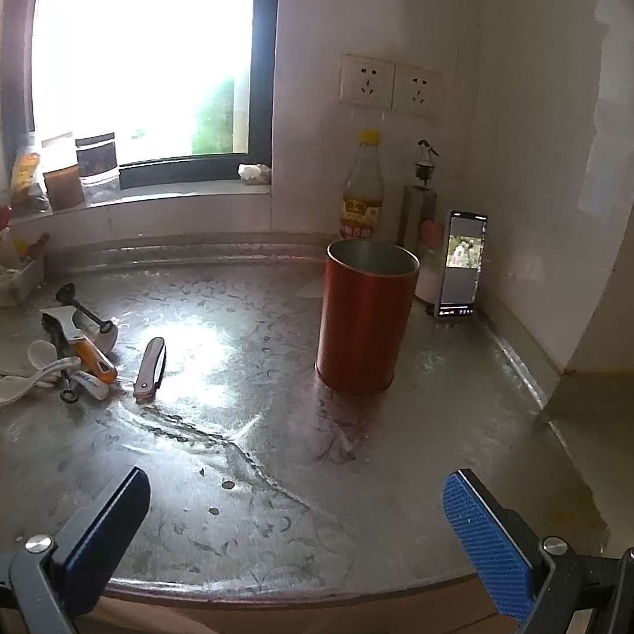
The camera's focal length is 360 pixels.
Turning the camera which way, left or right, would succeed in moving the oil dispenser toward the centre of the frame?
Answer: right
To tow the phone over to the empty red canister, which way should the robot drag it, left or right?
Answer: left
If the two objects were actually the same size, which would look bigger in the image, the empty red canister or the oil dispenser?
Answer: the empty red canister
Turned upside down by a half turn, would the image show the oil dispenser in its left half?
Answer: yes
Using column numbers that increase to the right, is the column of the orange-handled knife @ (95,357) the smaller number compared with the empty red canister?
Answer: yes
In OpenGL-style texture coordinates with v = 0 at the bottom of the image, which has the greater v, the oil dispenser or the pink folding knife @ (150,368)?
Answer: the oil dispenser
